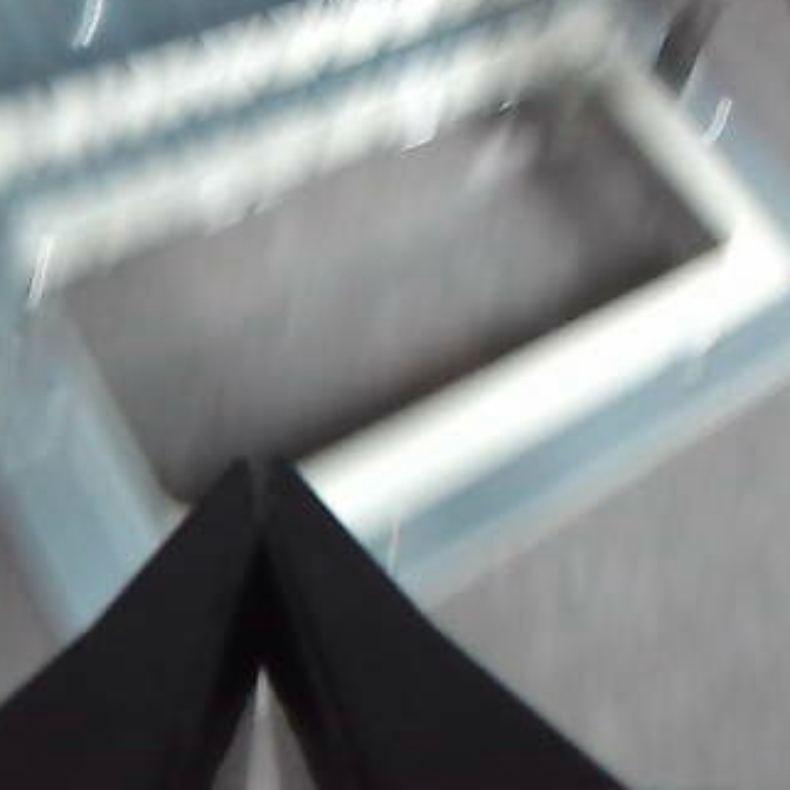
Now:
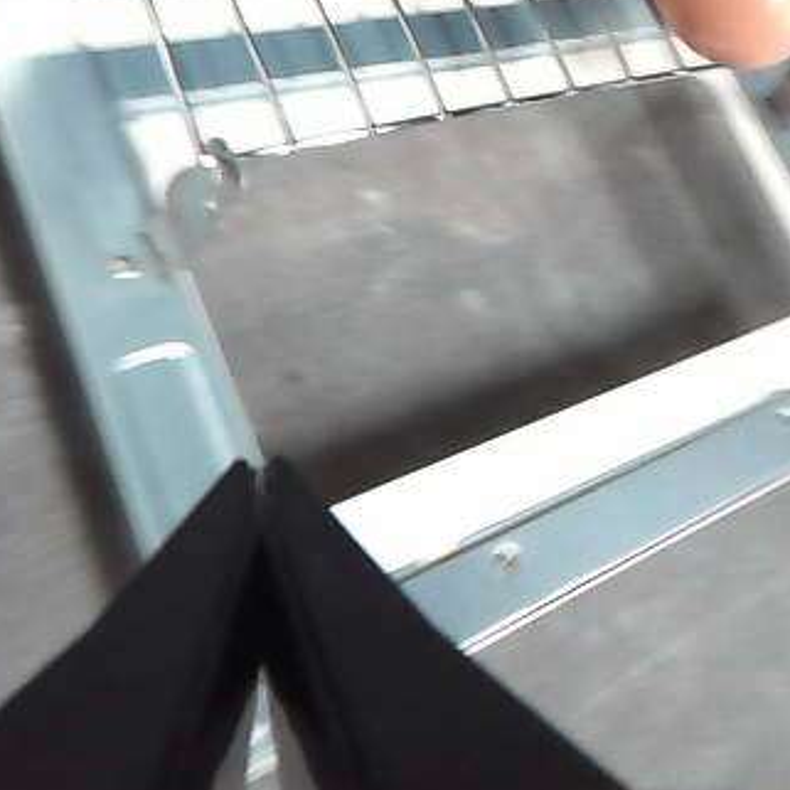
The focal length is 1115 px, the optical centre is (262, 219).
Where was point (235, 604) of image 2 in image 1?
on the gripper
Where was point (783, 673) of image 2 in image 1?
[750, 597]
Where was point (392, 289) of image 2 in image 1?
[310, 312]
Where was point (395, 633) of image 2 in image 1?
on the gripper
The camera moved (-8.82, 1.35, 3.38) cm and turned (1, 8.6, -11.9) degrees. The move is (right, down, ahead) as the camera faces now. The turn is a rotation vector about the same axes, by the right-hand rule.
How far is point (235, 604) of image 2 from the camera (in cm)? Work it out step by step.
Same point in image 1: it moves with the camera, so can't triangulate
Estimated depth: about 9.6 cm
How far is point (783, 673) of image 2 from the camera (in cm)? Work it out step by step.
Same point in image 1: (750, 597)
Lens distortion: small
Corrected for the turn = (750, 597) rotated by (-1, -8.6, 11.9) degrees = (480, 673)
Disparity in x = 480 - 783 = -303 px
Pixels from centre = 480 - 262 = 218 px
Depth = (focal length * move right - pixels from centre * move ahead) / disparity = (1115 * (-8.82) - 218 * 3.38) / (-303) = (-9834.3 - 736.84) / (-303) = -10571.14 / (-303) = 34.9 cm
